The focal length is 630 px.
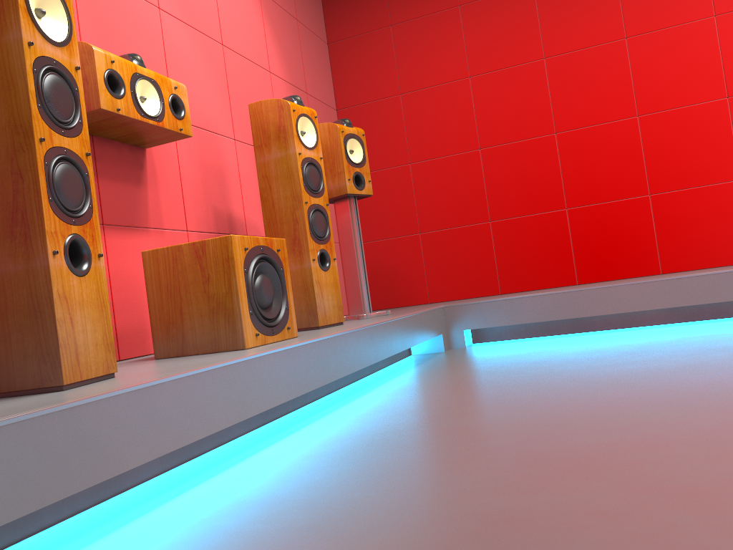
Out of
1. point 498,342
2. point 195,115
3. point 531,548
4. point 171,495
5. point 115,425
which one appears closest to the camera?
point 531,548

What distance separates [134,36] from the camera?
2.63 m

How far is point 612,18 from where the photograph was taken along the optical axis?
402cm

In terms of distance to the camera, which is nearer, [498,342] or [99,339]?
[99,339]

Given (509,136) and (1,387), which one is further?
(509,136)

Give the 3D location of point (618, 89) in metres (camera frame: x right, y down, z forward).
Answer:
(1.59, -1.17, 4.01)

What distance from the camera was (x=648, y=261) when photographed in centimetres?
397

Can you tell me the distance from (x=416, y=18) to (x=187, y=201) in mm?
2490

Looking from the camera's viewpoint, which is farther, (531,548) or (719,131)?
(719,131)

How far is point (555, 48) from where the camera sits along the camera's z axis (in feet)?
13.6

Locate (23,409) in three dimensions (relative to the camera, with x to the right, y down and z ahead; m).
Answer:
(-0.59, 0.23, 1.10)

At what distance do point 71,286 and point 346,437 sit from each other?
77 cm

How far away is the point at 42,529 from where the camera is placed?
123cm

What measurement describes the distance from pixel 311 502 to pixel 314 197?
1.81 meters

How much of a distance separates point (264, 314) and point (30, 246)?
0.83 metres

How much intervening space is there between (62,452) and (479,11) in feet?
13.3

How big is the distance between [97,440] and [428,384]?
58.2 inches

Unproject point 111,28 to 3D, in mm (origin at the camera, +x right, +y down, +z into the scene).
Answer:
(-1005, -971, 2501)

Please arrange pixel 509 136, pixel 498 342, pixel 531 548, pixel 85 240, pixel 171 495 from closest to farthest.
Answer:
pixel 531 548 → pixel 171 495 → pixel 85 240 → pixel 498 342 → pixel 509 136

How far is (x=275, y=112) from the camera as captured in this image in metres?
2.78

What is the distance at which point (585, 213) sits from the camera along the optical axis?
13.4 feet

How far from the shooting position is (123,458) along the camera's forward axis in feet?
3.88

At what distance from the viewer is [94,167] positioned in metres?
2.31
